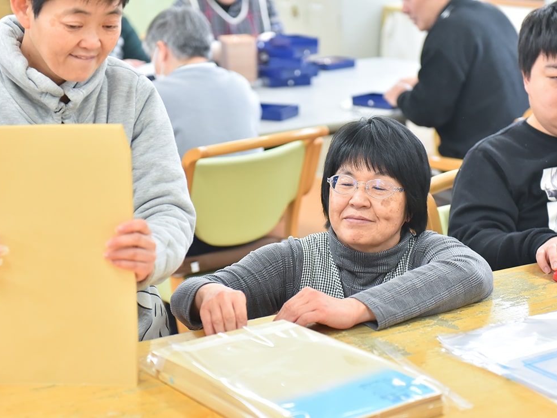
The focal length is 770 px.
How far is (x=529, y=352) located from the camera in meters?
1.05

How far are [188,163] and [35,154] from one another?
1.19m

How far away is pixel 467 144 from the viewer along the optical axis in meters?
3.08

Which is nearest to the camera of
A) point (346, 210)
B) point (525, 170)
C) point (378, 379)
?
point (378, 379)

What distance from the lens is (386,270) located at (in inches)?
55.3

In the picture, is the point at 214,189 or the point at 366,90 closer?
the point at 214,189

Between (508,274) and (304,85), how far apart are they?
8.36 ft

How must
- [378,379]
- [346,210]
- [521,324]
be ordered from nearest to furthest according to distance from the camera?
[378,379]
[521,324]
[346,210]

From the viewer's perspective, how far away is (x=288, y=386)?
0.90 metres

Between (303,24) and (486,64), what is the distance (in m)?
4.12

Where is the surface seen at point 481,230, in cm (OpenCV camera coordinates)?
(45, 5, 169)

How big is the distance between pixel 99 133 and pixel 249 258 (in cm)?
55

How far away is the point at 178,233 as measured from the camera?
120 cm

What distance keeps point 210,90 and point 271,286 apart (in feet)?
4.55

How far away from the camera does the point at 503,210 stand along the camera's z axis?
68.3 inches

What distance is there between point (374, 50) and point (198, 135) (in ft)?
15.2

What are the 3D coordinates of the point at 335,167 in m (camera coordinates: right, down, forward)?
(0.11, -0.08, 1.47)

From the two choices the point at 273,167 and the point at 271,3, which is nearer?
the point at 273,167

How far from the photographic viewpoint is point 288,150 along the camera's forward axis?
2303mm

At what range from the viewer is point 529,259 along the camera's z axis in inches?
62.5

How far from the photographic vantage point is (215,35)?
4552 mm

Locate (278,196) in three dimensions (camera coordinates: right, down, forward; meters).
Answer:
(0.00, -0.04, 2.40)

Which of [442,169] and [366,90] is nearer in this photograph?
[442,169]
